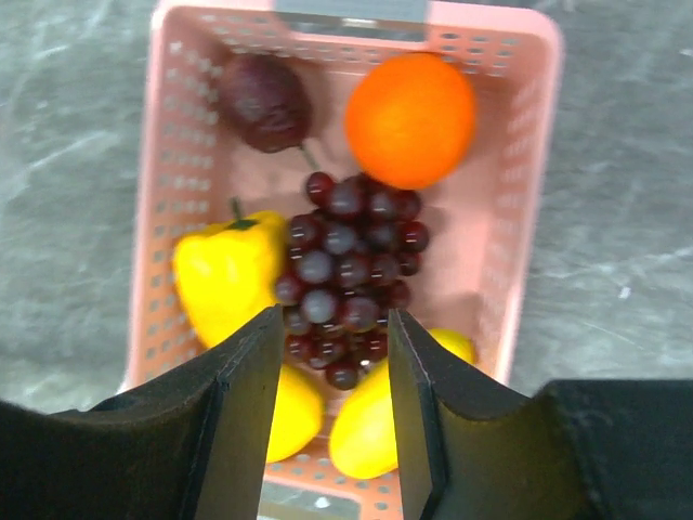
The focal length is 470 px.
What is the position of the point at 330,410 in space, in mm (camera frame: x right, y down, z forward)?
(-11, 109, 342)

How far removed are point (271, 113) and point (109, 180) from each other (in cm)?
15.5

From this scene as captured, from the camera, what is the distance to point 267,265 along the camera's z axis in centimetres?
27.5

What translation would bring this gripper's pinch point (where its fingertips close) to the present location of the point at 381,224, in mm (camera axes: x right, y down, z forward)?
(24, -39, 130)

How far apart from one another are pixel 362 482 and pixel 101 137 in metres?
0.310

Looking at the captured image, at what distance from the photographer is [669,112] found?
0.945 feet

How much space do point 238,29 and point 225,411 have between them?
9.79 inches

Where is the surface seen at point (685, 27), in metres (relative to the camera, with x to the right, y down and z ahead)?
(0.209, -0.143, 0.281)

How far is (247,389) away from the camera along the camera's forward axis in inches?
3.93

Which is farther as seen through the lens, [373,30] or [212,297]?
[212,297]

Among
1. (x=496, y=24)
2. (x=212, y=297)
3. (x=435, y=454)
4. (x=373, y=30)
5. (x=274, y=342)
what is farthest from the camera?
(x=212, y=297)

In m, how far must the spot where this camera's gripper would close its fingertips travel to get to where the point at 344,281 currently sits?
0.113

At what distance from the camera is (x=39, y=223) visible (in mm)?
369

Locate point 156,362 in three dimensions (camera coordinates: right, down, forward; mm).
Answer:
(-119, 64, 295)

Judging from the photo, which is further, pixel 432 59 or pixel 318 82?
pixel 318 82

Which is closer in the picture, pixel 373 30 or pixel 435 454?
pixel 435 454

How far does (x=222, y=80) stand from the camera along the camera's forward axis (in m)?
0.284

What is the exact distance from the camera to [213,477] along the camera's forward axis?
77 mm

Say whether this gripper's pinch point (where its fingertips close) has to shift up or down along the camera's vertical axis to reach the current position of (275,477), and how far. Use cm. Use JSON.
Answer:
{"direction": "down", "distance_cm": 12.8}

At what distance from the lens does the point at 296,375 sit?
30.8cm

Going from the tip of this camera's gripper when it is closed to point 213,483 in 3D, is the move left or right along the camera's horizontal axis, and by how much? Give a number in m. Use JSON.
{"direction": "left", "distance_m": 0.018}

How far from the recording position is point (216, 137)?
0.322 meters

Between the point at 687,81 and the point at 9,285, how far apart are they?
1.673 ft

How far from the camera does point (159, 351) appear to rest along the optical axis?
29.7 centimetres

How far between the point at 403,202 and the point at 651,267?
6.70 inches

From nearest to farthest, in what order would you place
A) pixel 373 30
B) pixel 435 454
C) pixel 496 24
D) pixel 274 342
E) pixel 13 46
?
pixel 435 454 < pixel 274 342 < pixel 496 24 < pixel 373 30 < pixel 13 46

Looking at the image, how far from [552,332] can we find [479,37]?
0.194 metres
